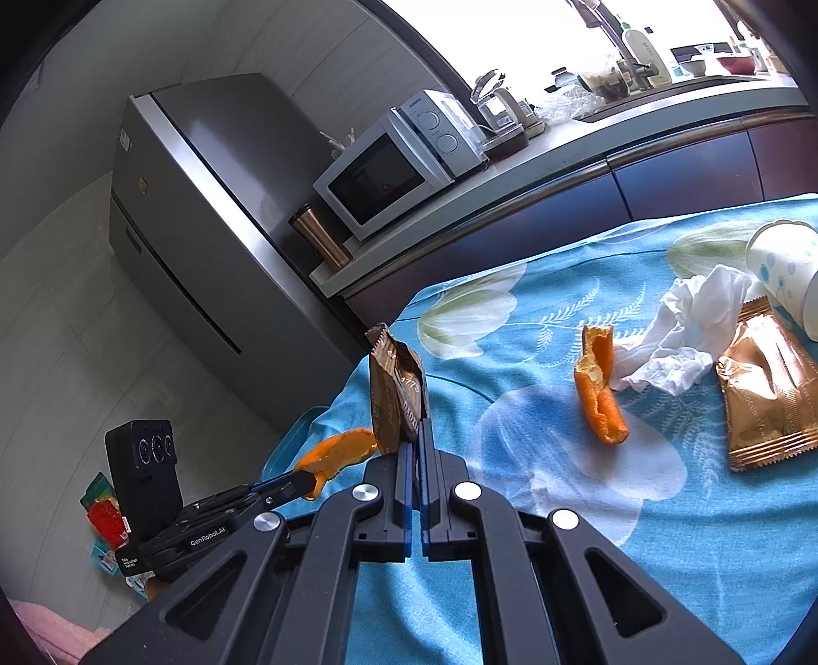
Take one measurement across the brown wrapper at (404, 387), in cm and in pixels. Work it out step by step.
True size ~ 2.2 cm
Opposite edges: (371, 390), (425, 386)
Size in pixels = sqrt((425 - 371)**2 + (390 - 386)**2) = 54 px
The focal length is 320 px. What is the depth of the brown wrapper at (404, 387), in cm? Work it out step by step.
Depth = focal length * true size / size in pixels = 320 * 2.2 / 54 = 13.0 cm
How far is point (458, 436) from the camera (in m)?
0.231
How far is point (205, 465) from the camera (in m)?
1.199
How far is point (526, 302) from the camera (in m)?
0.299
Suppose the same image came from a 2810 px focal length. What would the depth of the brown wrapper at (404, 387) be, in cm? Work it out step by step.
Depth = focal length * true size / size in pixels = 2810 * 2.2 / 54 = 114.5 cm
